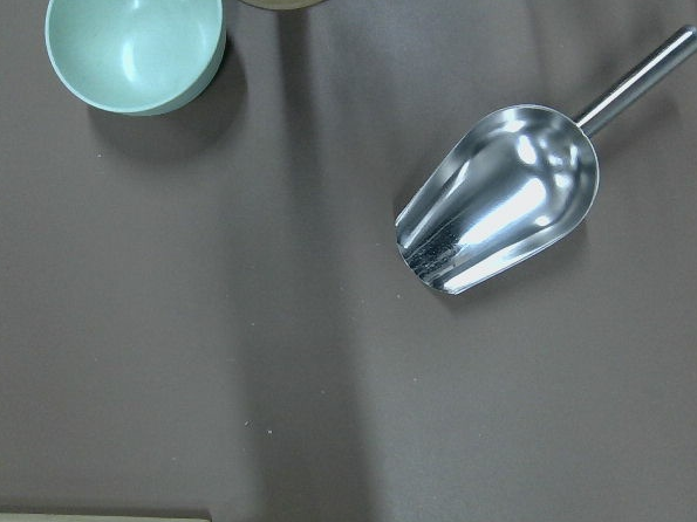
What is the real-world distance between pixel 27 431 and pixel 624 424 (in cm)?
46.6

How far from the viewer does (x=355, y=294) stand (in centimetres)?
42.1

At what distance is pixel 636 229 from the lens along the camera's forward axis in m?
0.40

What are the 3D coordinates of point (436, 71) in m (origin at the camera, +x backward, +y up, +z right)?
(-0.424, 0.148, 0.069)

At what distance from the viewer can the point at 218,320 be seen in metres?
0.43

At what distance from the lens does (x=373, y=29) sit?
16.97 inches

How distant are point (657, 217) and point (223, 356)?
347 millimetres

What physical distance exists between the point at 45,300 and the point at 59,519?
0.569 ft

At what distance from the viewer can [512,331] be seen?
40.7 cm

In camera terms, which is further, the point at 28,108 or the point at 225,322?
the point at 28,108

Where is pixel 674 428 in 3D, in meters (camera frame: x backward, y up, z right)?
(-0.391, -0.122, 0.236)

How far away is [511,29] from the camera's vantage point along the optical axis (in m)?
0.42

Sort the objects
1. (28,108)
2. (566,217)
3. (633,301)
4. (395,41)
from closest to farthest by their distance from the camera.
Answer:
(566,217) < (633,301) < (395,41) < (28,108)

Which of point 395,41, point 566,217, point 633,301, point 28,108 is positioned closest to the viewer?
point 566,217

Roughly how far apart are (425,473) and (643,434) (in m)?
0.16

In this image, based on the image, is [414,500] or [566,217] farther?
[414,500]

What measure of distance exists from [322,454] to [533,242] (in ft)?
0.73

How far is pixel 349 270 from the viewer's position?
0.42 meters

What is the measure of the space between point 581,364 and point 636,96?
0.19 meters

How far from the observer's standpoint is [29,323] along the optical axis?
1.465 ft

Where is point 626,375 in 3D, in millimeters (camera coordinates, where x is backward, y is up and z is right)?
(-397, -84, 203)

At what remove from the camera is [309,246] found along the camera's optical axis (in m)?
0.43

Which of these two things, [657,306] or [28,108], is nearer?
[657,306]
